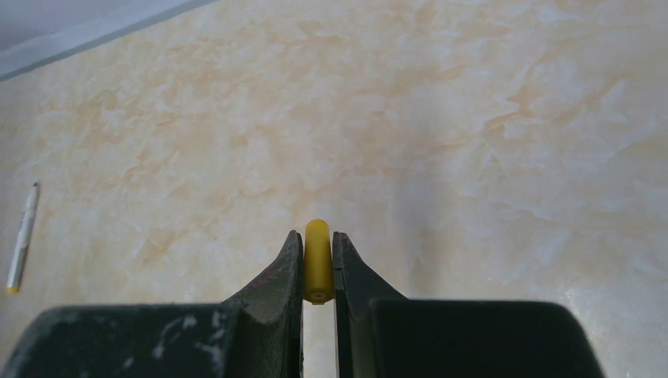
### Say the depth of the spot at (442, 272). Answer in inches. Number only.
8.6

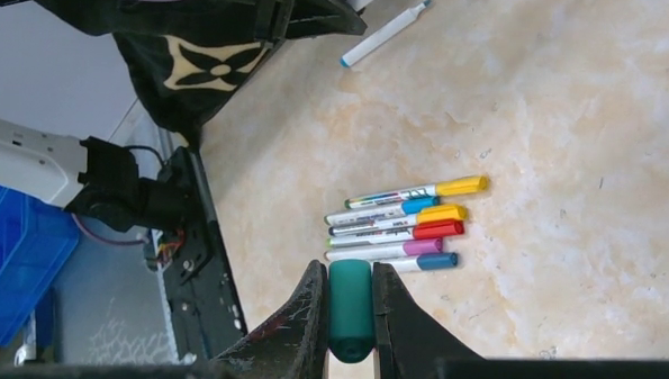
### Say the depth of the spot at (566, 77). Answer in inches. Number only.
13.5

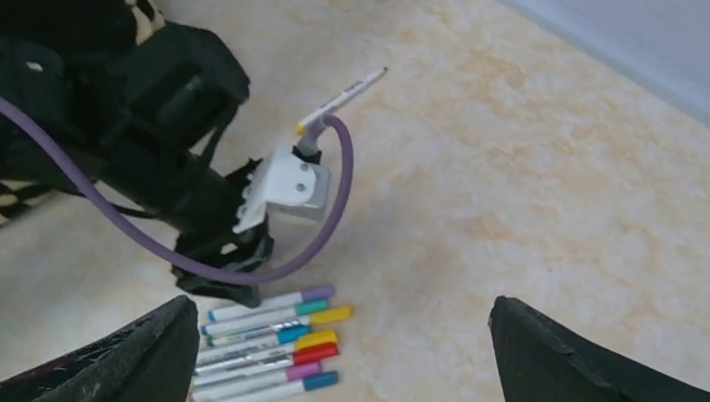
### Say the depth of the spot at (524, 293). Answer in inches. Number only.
19.9

